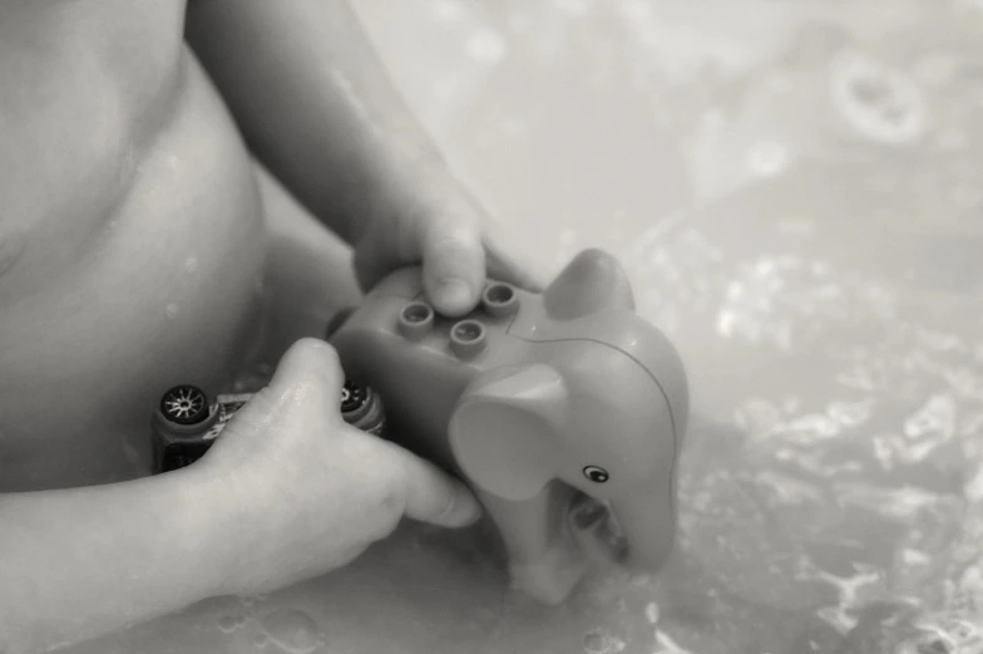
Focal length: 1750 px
Query: How far is the black toy piece from me, looking through this camera?
(1) 489 mm
(2) 224 mm
Result: 1
Query: From where this photo was taken, how far away is the point at (875, 289)?
(1) 312 mm
(2) 1268 mm
(3) 629 mm
Result: 3
Query: Find the depth of the point at (316, 413).
(1) 830 mm
(2) 485 mm
Result: 2
Query: What depth does the camera see the point at (520, 192) at?
(1) 413 mm
(2) 673 mm
(3) 253 mm
Result: 2
Query: How much distance separates the camera from the point at (153, 94)?
(1) 255 mm
(2) 134 mm
(3) 482 mm
Result: 3
